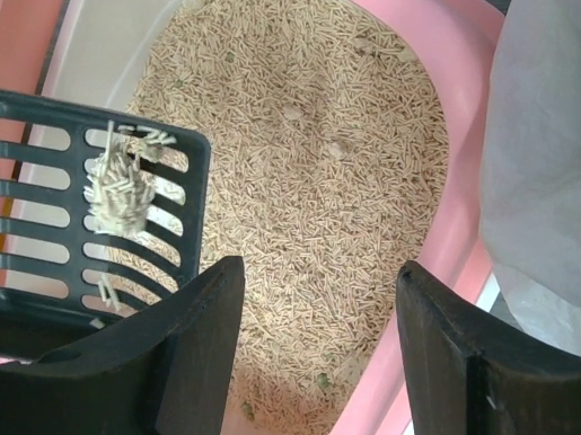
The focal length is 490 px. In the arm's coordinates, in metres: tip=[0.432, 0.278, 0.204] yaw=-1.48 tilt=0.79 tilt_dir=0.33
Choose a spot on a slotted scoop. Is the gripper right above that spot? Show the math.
Slotted scoop: at (5, 255)
Spot straight below the gripper: (383, 210)
Error right in the picture: about -0.134 m
Error up in the picture: about -0.005 m
Picture right, in the arm's axes = (cos(yaw), sin(yaw)) = (cos(-1.48), sin(-1.48)) = (0.091, -0.996)
Picture up, in the arm's axes = (-sin(yaw), cos(yaw)) = (0.996, 0.091)
Move = error right * picture right + error up * picture up = -0.134 * (0.091, -0.996) + (-0.005) * (0.996, 0.091) = (-0.017, 0.133) m
Goal = tip + move = (0.432, 0.278) + (-0.017, 0.133) = (0.415, 0.411) m
Length of the move = sqrt((-0.017)^2 + 0.133^2) = 0.134 m
Lined up (within 0.02 m)? 0.134 >= 0.02, so no
